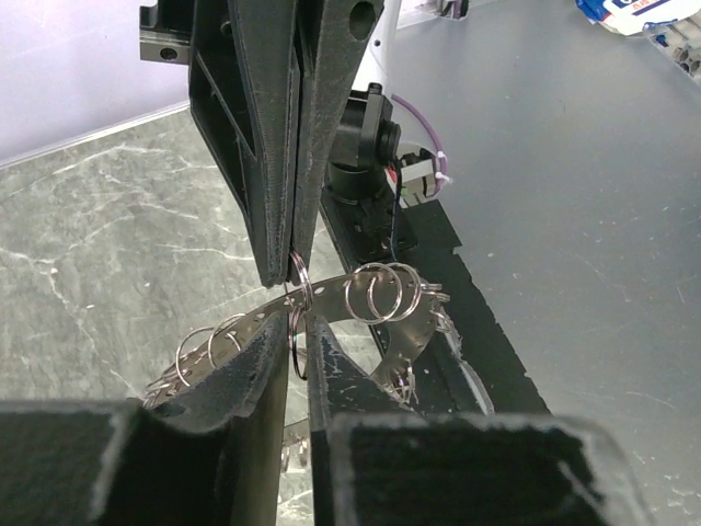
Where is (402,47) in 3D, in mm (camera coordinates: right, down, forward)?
(74, -309, 685)

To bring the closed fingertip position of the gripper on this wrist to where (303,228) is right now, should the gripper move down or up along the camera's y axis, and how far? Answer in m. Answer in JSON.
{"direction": "up", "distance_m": 0.029}

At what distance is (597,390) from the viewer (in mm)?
445

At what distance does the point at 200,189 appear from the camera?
0.579 m

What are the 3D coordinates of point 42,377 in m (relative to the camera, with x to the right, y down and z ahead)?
(-0.322, 0.120, 0.468)

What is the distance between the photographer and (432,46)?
684 millimetres

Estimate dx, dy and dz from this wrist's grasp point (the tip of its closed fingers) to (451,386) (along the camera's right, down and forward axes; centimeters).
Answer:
(11.1, 9.7, 30.2)

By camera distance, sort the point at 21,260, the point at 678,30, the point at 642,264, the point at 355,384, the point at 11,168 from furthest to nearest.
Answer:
the point at 678,30 > the point at 11,168 > the point at 21,260 > the point at 642,264 > the point at 355,384

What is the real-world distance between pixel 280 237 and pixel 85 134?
2.056 feet

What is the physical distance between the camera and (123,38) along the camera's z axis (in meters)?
0.595

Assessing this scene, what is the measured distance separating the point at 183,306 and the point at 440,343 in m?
0.273

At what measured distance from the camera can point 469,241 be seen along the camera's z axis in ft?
1.720

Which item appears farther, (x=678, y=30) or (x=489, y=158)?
(x=678, y=30)

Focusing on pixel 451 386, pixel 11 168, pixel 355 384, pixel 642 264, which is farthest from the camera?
pixel 11 168

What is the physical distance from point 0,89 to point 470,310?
646mm

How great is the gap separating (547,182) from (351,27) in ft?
1.593

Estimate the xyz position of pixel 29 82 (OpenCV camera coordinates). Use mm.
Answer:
(-423, -237, 590)

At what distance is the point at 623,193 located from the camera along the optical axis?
54.9cm

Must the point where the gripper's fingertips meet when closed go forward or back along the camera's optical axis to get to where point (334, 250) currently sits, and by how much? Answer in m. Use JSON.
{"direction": "forward", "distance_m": 0.381}

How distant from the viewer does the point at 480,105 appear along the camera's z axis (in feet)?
2.043

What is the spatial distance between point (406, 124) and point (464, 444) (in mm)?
611

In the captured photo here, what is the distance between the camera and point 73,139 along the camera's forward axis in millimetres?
632

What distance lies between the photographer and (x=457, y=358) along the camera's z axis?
0.461 m

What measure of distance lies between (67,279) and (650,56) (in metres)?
0.794

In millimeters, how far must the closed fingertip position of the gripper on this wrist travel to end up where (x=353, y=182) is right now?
377

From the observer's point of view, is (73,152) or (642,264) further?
(73,152)

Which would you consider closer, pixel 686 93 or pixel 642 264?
pixel 642 264
